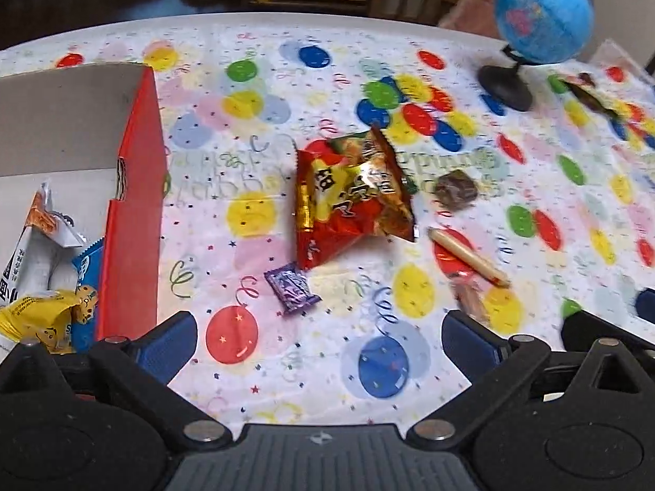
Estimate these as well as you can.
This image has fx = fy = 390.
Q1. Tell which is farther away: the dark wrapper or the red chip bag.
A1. The dark wrapper is the farther one.

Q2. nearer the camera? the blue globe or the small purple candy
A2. Pretty sure it's the small purple candy.

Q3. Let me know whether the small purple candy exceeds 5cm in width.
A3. no

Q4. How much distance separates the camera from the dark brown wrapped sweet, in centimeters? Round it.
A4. 34cm.

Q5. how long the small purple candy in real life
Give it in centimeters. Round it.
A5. I'd put the small purple candy at 4cm.

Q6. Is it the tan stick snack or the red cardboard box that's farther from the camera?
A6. That would be the tan stick snack.

